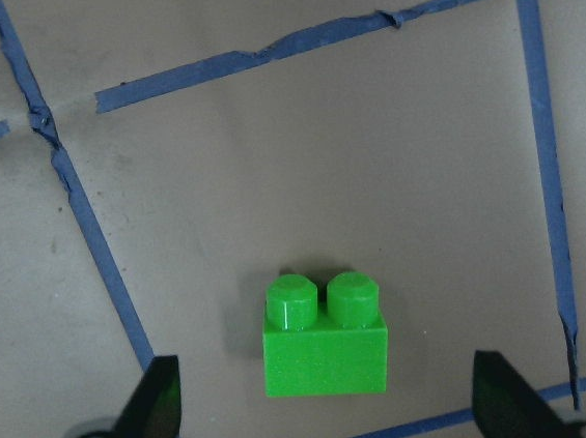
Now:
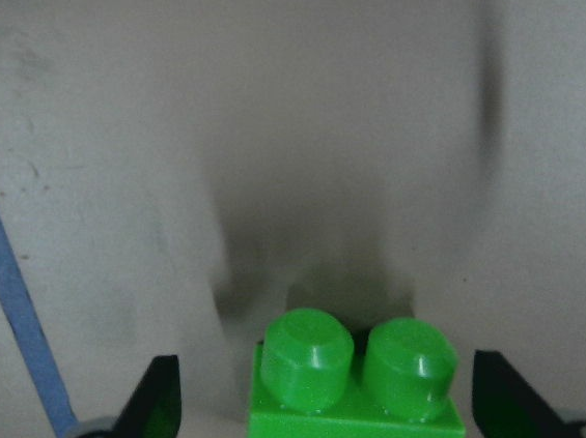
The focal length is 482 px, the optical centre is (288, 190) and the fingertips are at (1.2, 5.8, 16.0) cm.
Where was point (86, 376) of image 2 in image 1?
[164, 339]
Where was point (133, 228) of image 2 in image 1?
[183, 243]
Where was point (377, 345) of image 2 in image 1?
[331, 288]
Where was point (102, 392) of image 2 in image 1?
[174, 347]
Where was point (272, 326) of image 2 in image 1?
[270, 286]
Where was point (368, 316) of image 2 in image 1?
[330, 276]
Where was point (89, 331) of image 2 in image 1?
[163, 310]
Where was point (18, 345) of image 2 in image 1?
[123, 325]
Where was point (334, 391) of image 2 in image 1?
[310, 316]
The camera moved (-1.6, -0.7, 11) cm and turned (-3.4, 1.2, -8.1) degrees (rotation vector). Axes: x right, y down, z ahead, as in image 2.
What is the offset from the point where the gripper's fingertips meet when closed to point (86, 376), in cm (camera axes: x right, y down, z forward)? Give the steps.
Match in image 1: (164, 339)
Lens distortion: small
Without the rotation = (164, 339) rotated by (3.4, -1.2, 8.1) degrees = (138, 290)
Parallax in y = 290 - 376 = -86 px
Pixels from centre = 290 - 190 = 100 px
Depth = (focal length * move down - pixels from centre * move ahead) / parallax = (482 * (-0.7) - 100 * 11) / (-86) = (-337.4 - 1100) / (-86) = -1437.4 / (-86) = 16.7 cm
Right of the camera = (x - centre x) * depth / focal length = (86 - 288) * 16.7 / 482 = -7.0 cm
Down from the camera = (y - centre y) * depth / focal length = (376 - 190) * 16.7 / 482 = 6.4 cm
From the fingertips = (right, down, depth) - fingertips = (-7.0, 6.4, 16.7) - (1.2, 5.8, 16.0) = (-8.2, 0.6, 0.7) cm
Would the fingertips close on that exact spot? no
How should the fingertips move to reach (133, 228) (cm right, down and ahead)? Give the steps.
Match in image 1: (183, 243)
Lens distortion: small
Without the rotation = (183, 243) rotated by (3.4, -1.2, 8.1) degrees = (168, 198)
Parallax in x = 168 - 133 = 35 px
Pixels from centre = 168 - 288 = -120 px
Depth = (focal length * move right - pixels from centre * move ahead) / parallax = (482 * (-1.6) - (-120) * 11) / 35 = (-771.2 - (-1320)) / 35 = 548.8 / 35 = 15.7 cm
Right of the camera = (x - centre x) * depth / focal length = (133 - 288) * 15.7 / 482 = -5.0 cm
Down from the camera = (y - centre y) * depth / focal length = (228 - 190) * 15.7 / 482 = 1.2 cm
From the fingertips = (right, down, depth) - fingertips = (-5.0, 1.2, 15.7) - (1.2, 5.8, 16.0) = (-6.2, -4.6, -0.3) cm
Would the fingertips close on that exact spot? no
